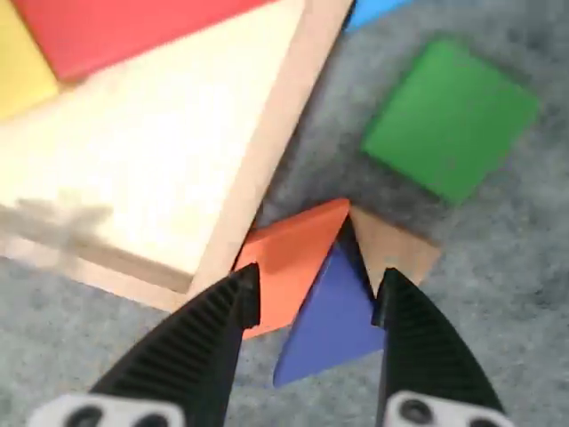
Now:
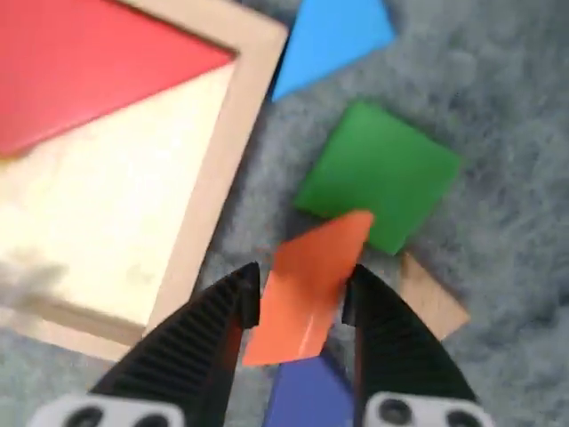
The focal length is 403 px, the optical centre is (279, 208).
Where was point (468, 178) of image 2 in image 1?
[539, 125]
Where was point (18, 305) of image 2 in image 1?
[63, 246]
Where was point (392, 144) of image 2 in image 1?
[472, 82]
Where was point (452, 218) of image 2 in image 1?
[518, 169]
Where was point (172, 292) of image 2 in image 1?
[224, 237]
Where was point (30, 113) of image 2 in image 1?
[91, 35]
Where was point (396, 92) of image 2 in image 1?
[477, 29]
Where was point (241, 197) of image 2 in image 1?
[300, 141]
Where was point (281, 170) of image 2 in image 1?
[345, 111]
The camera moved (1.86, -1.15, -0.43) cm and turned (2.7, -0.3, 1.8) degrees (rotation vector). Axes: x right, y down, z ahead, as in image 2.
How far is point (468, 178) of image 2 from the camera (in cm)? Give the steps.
In image 1: (539, 125)
Lens distortion: small
Corrected for the turn = (539, 125) rotated by (-2.7, 0.3, -1.8) degrees = (537, 136)
Disparity in x = 537 − 468 = 69 px
Pixels from centre = 537 − 279 = 258 px
Depth = (focal length × move right − pixels from centre × move ahead) ÷ disparity = (403 × 1.86 − 258 × (-0.43)) ÷ 69 = (749.58 − (-110.94)) ÷ 69 = 860.52 ÷ 69 = 12.5 cm
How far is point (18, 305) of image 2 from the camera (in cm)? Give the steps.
In image 1: (63, 246)
Lens distortion: small
Corrected for the turn = (63, 246) rotated by (-2.7, 0.3, -1.8) degrees = (66, 272)
Disparity in x = 66 − 18 = 48 px
Pixels from centre = 66 − 279 = -213 px
Depth = (focal length × move right − pixels from centre × move ahead) ÷ disparity = (403 × 1.86 − (-213) × (-0.43)) ÷ 48 = (749.58 − 91.59) ÷ 48 = 657.99 ÷ 48 = 13.7 cm
